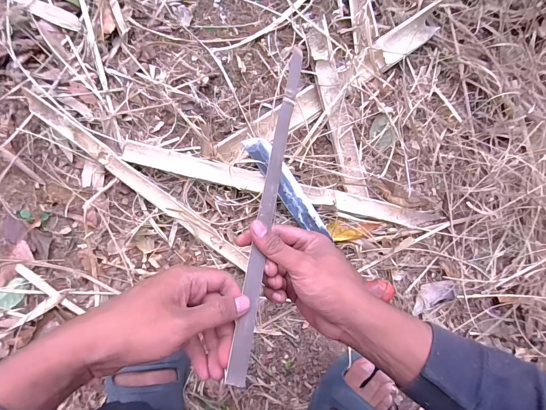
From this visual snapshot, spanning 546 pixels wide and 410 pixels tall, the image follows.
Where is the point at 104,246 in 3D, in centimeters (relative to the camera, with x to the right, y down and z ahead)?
(-26.7, 6.5, 50.1)

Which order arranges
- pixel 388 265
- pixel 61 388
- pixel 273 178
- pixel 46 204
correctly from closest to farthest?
1. pixel 61 388
2. pixel 273 178
3. pixel 46 204
4. pixel 388 265

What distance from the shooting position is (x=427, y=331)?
0.279m

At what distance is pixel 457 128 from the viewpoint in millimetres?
564

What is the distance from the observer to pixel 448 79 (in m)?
0.593

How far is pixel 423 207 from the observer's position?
578mm

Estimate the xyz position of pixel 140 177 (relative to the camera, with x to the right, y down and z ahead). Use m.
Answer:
(-0.204, -0.043, 0.487)

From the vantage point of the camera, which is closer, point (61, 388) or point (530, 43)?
point (61, 388)

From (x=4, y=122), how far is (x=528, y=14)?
35.24 inches

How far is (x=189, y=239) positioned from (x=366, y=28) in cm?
45.9

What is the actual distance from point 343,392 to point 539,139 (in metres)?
0.534

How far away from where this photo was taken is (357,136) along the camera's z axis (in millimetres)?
545

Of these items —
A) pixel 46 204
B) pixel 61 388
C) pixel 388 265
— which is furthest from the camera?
pixel 388 265

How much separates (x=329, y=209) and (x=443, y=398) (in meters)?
0.312

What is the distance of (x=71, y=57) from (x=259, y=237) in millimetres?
454

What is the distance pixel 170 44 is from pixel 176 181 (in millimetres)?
223

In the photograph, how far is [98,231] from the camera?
498mm

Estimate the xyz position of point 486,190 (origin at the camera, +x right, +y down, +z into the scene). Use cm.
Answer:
(36.6, -2.5, 54.0)

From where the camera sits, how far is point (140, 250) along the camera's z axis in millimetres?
511

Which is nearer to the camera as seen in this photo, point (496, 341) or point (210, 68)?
point (210, 68)

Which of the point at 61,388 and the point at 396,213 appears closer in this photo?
the point at 61,388

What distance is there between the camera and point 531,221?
54.8 cm

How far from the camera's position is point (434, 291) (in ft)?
1.814
